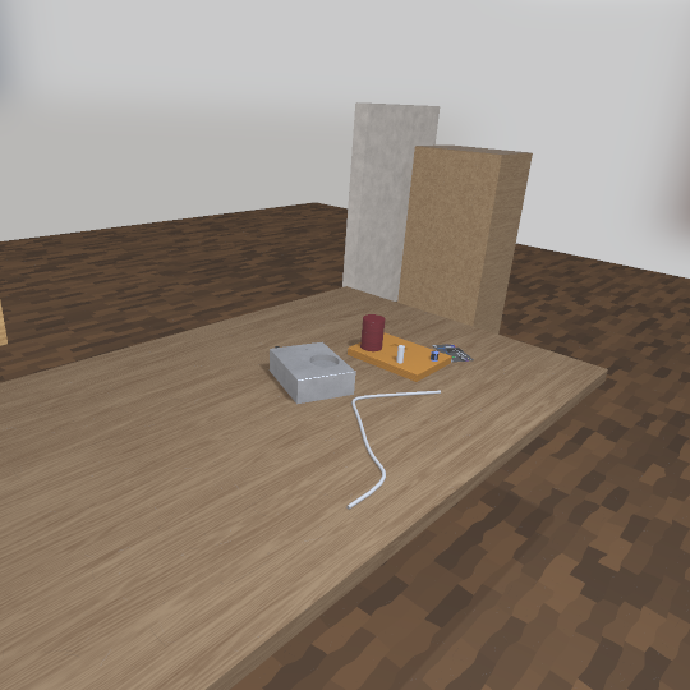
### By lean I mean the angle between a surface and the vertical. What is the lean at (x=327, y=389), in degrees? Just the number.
0

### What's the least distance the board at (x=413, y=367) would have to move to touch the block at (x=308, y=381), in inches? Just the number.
2.8

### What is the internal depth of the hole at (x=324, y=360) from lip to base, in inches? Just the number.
0.5

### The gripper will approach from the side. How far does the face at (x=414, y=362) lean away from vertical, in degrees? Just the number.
90

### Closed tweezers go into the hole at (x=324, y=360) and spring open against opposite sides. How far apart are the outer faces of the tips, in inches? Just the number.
2.1

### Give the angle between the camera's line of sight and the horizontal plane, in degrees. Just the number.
23

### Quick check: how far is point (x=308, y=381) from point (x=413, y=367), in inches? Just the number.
9.3

